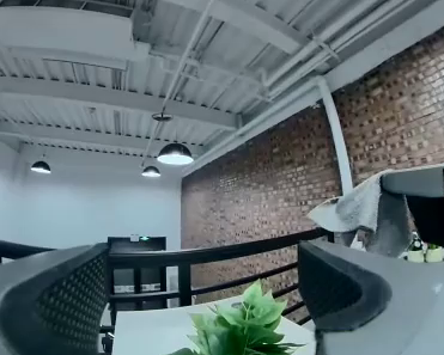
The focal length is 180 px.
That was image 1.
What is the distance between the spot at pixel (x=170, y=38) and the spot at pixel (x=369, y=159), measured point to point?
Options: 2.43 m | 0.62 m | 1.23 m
2.43 m

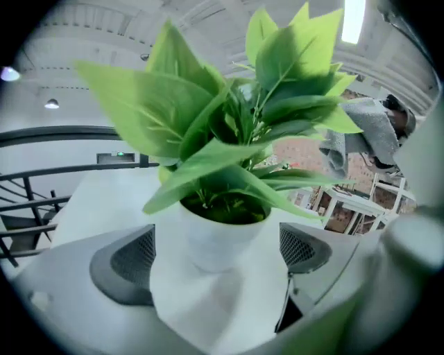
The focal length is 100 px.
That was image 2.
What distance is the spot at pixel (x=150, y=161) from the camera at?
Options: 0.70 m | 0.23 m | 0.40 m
0.70 m

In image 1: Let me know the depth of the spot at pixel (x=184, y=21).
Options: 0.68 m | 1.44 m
1.44 m

